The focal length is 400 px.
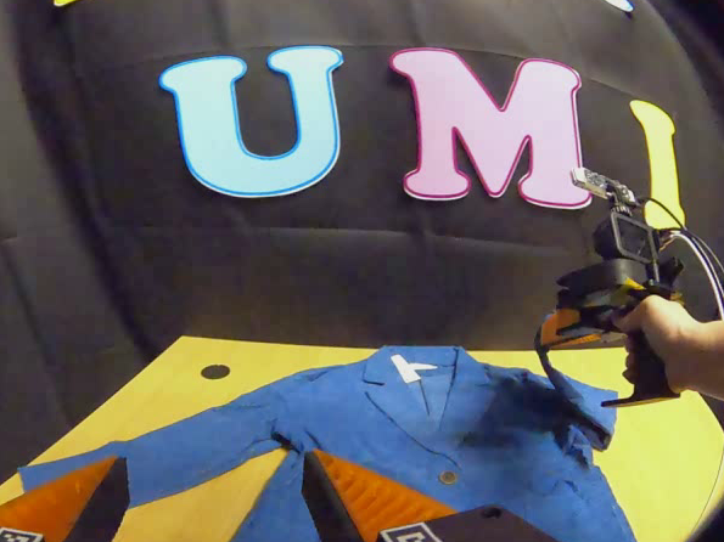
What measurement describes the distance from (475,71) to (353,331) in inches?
23.35

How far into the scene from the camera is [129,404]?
52.5 centimetres

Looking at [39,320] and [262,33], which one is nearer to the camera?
[262,33]

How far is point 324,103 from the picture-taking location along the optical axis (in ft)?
1.969

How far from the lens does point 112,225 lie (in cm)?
67.6

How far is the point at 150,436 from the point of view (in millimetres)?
440

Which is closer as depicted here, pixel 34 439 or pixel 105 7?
pixel 105 7

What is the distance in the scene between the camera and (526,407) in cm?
54.0

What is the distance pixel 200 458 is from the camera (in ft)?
1.368

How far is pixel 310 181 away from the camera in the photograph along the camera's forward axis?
0.644 meters

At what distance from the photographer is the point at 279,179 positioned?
2.099 feet

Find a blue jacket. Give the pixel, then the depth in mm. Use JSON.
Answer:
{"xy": [467, 444], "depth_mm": 459}

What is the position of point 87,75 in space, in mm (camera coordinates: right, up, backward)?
(-495, 475, -548)

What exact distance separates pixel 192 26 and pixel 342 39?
273 millimetres

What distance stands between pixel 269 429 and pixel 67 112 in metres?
0.794

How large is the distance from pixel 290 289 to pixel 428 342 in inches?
11.75

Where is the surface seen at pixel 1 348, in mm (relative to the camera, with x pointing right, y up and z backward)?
(-744, -187, -543)

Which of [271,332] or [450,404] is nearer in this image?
[450,404]

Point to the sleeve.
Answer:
[571,401]
